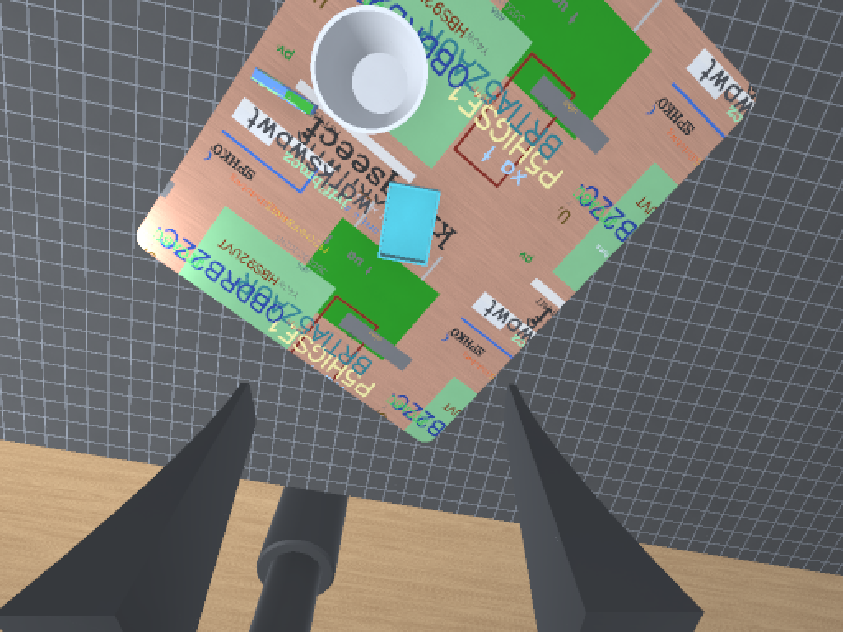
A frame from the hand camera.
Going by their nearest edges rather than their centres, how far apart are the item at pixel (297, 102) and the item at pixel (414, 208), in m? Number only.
0.08
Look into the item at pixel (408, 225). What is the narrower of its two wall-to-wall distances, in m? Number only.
0.04
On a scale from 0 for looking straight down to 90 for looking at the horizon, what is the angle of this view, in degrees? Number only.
20
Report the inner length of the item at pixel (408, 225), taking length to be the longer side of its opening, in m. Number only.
0.06
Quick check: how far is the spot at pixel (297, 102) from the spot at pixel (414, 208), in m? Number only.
0.13
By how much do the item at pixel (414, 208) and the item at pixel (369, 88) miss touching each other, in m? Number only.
0.05
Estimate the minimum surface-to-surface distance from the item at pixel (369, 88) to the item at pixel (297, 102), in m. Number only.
0.03
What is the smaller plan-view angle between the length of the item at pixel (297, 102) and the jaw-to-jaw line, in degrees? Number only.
31
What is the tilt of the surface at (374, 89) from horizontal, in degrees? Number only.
0
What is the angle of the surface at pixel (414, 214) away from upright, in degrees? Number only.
90
